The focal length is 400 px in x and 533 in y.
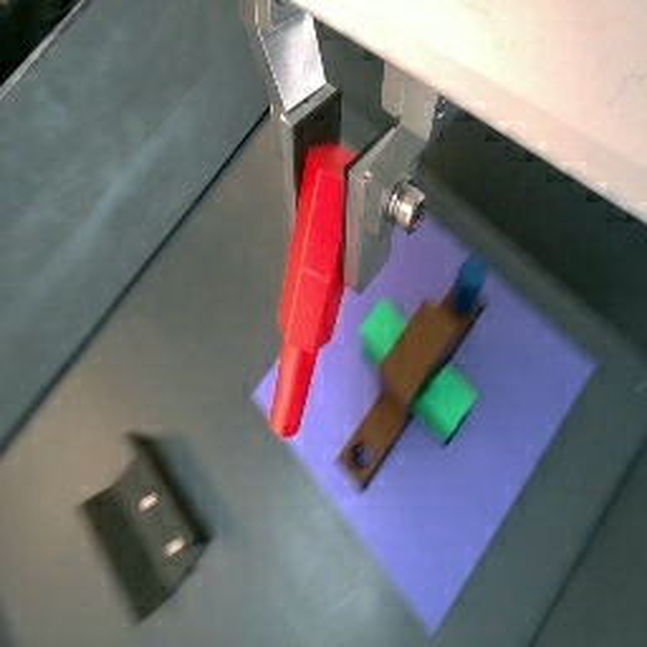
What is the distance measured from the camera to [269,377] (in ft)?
1.340

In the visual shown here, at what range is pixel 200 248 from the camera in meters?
0.529

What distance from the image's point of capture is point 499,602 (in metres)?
0.368

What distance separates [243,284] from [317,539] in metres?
0.245

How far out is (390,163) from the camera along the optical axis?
10.6 cm

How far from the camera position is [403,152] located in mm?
105

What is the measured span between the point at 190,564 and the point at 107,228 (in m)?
0.330

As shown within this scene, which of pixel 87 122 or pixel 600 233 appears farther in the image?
pixel 87 122

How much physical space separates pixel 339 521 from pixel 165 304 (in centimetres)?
30.2

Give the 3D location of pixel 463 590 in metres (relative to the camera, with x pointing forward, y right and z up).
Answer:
(0.376, 0.142, -0.193)

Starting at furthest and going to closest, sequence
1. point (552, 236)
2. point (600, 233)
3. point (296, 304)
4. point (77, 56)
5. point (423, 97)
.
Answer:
point (77, 56) > point (552, 236) > point (600, 233) > point (296, 304) > point (423, 97)

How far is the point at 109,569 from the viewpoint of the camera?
40.6cm

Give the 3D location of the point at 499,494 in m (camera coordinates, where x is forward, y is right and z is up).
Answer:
(0.343, 0.160, -0.113)

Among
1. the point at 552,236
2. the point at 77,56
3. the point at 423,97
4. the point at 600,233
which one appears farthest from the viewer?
the point at 77,56

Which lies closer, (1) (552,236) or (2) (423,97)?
(2) (423,97)

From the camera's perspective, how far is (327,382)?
1.301ft

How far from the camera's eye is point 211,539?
0.429 meters

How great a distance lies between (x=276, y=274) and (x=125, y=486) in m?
0.260

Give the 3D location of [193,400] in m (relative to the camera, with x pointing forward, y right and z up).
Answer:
(0.476, -0.149, -0.071)

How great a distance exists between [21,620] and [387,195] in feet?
1.859

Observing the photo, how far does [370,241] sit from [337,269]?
0.063 feet

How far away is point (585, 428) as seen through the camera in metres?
0.391

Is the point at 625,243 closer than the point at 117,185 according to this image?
Yes
